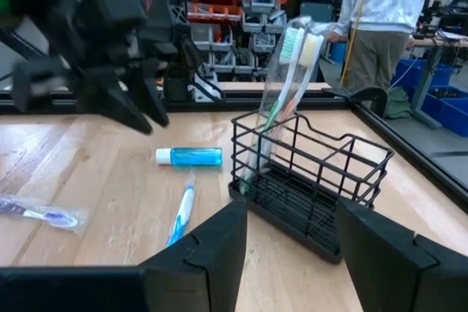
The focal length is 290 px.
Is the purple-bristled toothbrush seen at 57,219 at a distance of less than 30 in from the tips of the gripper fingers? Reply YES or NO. YES.
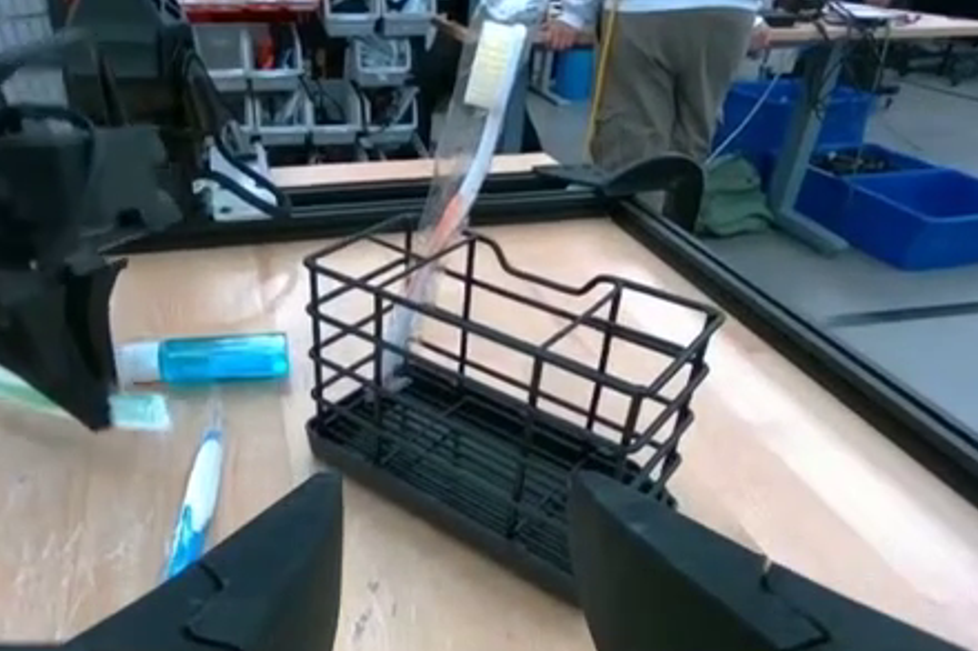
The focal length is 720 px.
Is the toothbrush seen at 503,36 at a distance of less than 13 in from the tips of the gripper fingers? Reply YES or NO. YES.
